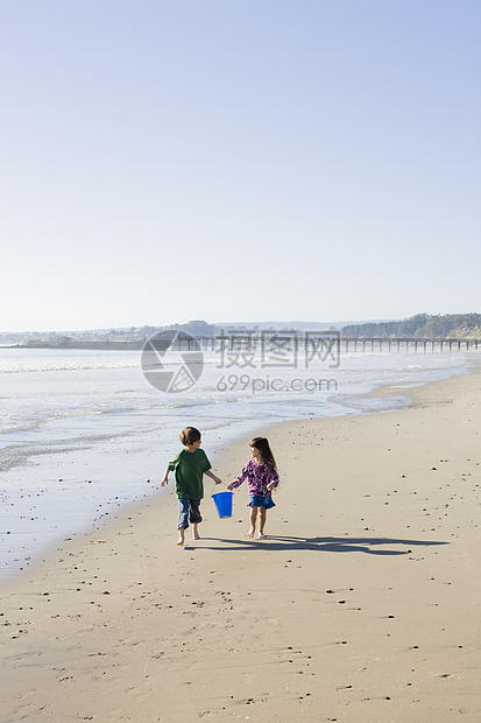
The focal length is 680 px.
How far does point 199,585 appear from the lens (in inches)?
248

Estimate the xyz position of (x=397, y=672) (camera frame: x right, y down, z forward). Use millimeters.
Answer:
(1015, 2004, 4363)

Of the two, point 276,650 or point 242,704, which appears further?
point 276,650

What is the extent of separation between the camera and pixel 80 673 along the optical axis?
15.1 ft

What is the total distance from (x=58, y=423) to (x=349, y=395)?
13.9 m

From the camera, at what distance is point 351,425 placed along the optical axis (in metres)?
19.1

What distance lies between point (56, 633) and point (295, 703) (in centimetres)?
215

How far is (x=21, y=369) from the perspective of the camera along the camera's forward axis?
218ft

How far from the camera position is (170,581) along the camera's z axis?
21.2 feet

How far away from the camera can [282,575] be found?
644 centimetres

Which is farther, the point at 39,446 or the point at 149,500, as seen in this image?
the point at 39,446

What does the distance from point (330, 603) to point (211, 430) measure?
530 inches

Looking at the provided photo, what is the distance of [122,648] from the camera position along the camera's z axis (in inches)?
195

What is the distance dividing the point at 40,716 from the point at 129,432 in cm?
1487

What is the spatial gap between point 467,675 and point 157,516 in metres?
5.76

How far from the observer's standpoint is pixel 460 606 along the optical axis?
538 centimetres

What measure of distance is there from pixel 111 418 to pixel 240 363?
53.1m

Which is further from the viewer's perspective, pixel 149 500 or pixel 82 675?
pixel 149 500

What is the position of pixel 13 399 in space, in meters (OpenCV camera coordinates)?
(-10.45, 1.74, 31.08)

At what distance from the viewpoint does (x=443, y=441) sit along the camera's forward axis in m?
14.6

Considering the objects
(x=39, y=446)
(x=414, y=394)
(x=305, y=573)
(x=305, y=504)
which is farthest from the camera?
(x=414, y=394)

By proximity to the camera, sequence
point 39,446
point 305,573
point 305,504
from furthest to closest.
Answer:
point 39,446
point 305,504
point 305,573

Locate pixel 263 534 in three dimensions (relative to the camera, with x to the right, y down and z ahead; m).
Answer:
(0.27, 2.04, 7.97)
